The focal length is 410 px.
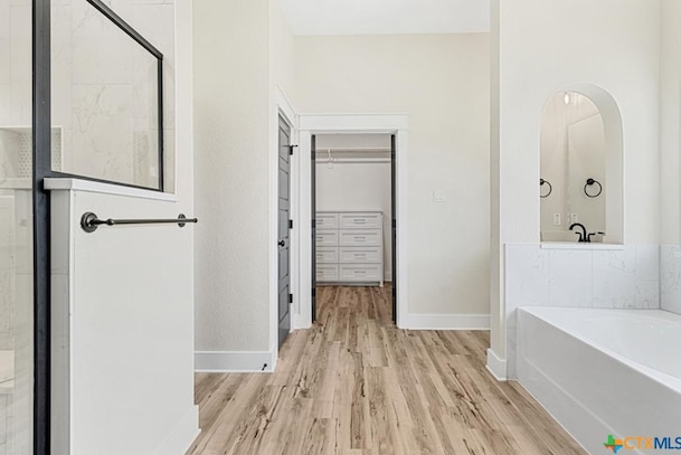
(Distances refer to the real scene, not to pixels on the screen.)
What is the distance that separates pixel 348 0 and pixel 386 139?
3289 millimetres

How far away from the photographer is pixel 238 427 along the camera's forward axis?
208cm

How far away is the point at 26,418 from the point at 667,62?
3.69 metres

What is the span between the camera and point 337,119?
4.04 meters

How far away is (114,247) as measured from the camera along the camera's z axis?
52.3 inches

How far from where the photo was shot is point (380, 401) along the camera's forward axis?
2.36 metres

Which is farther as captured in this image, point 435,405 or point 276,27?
point 276,27

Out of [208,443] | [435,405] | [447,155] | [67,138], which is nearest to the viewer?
[67,138]

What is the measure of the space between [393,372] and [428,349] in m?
0.65

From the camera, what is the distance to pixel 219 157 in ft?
9.51

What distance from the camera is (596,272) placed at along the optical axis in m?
2.69

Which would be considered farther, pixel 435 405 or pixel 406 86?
pixel 406 86

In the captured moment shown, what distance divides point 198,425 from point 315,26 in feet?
11.4

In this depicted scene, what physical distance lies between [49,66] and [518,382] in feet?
9.39

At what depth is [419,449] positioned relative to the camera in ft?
6.09

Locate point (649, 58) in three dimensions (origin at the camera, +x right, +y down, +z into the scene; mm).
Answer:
(2031, -1111, 2681)

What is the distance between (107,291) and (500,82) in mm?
2580

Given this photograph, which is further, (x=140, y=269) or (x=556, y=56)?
(x=556, y=56)

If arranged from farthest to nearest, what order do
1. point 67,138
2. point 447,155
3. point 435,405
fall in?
point 447,155 → point 435,405 → point 67,138

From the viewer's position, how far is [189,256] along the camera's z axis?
2.00 metres

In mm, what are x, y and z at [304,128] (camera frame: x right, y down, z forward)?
(-355, -991, 4062)

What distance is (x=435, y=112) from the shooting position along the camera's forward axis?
13.2 ft

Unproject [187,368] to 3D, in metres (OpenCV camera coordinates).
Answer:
(-0.72, 0.67, 1.93)
